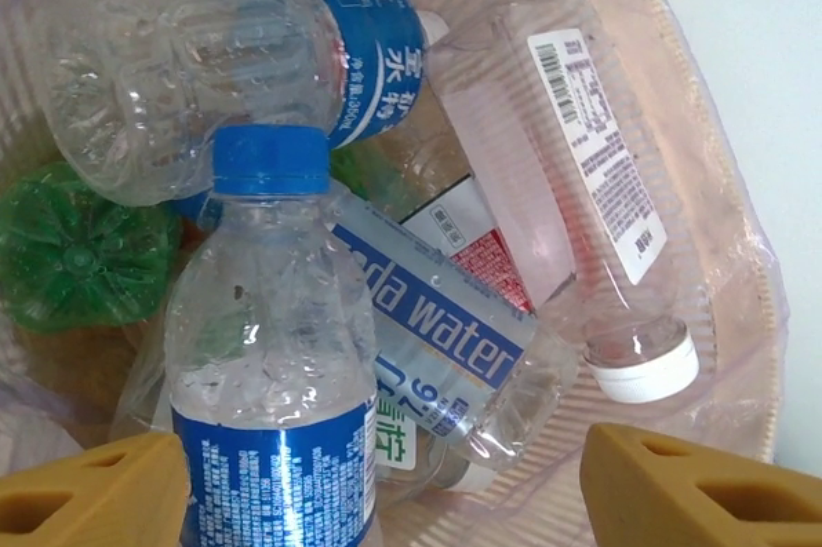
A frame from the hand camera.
(1) From the camera's view, is my hand to the left of the white cap @ (658, 379)? (Y/N)
Solution: Y
(2) Is the straight-line distance from the robot's fingertips to the barcode sticker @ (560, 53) more than 100 millimeters? (Y/N)
Solution: Y
(3) which direction does the bottle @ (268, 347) need to be dragged to reach the barcode sticker, right or left?
Solution: right
(4) If the robot picked up the bottle and set it down at the white cap @ (658, 379), would the object move farther from the camera or closer to the camera?
Solution: farther
(5) For the barcode sticker to reach the bottle, which vertical direction in the image does it need to move?
Solution: down
(6) From the white cap @ (658, 379), which vertical direction in the image leads to the barcode sticker? Say up or down.
Solution: up
